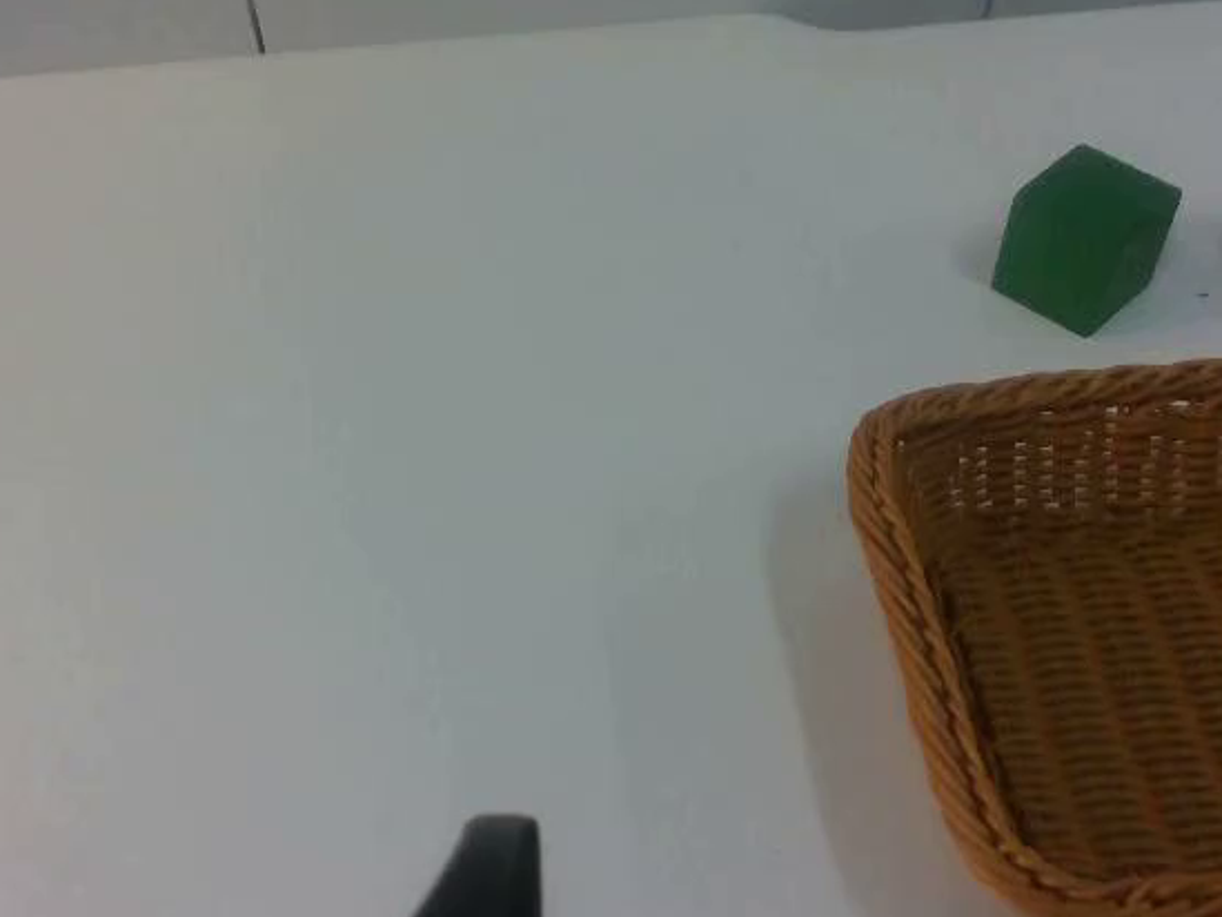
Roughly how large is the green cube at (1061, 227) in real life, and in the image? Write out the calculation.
Real size ~ 6.9 cm
Endpoints: (1012, 203), (1152, 273)
Apparent size = sqrt((1152 - 1012)**2 + (273 - 203)**2) = 157 px
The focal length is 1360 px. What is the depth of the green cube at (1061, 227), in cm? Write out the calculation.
Distance from the camera = focal length * real size / apparent size = 1360 * 6.9 / 157 = 59.8 cm
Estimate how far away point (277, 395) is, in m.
0.567
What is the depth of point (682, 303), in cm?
59.5
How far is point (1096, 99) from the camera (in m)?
0.684
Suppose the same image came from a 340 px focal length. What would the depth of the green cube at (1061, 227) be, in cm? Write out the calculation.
Distance from the camera = focal length * real size / apparent size = 340 * 6.9 / 157 = 14.9 cm
